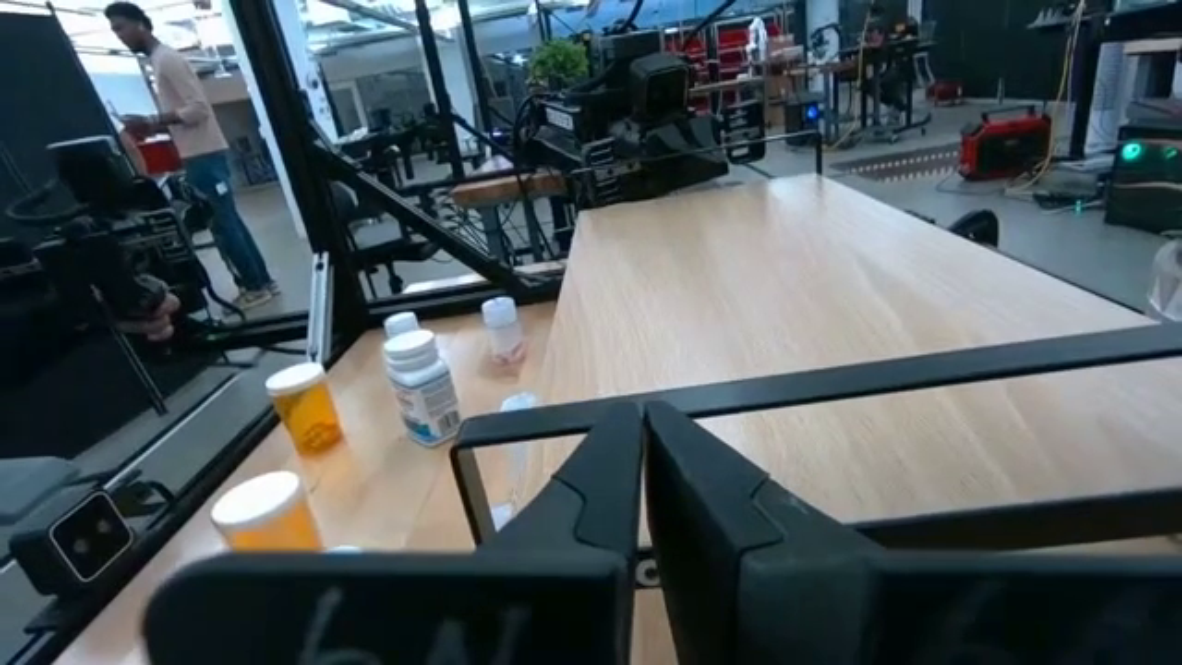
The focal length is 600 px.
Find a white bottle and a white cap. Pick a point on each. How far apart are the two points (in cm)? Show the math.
White bottle: pixel (416, 370), depth ≈ 45.5 cm
White cap: pixel (292, 379), depth ≈ 47.7 cm
Offset in the image plane ≈ 10.6 cm
Depth offset = 47.7 − 45.5 = 2.2 cm
Total distance = √(offset in the image plane² + depth offset²) = √(10.6² + 2.2²) = 10.8 cm
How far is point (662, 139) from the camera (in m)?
0.528
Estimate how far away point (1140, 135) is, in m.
2.715
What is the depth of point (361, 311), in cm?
78.2
